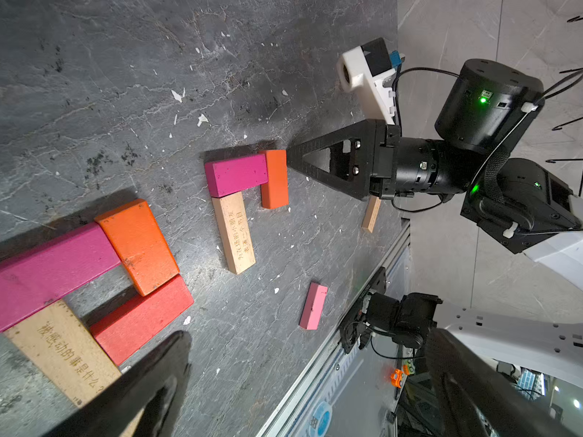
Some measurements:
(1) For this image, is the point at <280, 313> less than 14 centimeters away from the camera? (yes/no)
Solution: No
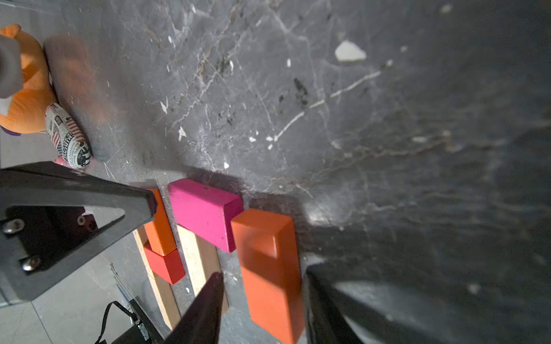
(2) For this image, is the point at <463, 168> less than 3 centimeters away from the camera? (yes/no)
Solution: No
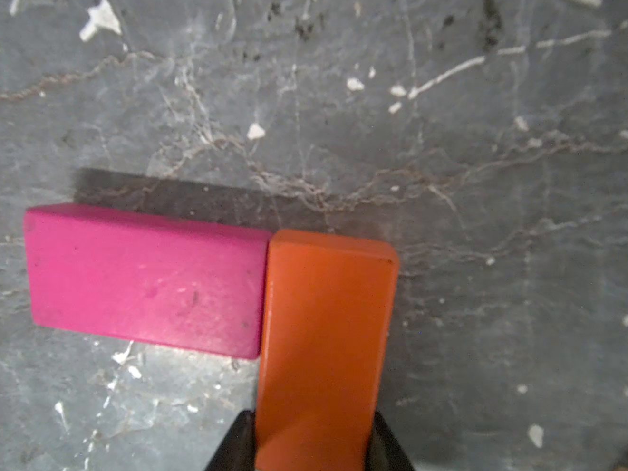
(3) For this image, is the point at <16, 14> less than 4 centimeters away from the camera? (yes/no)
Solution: No
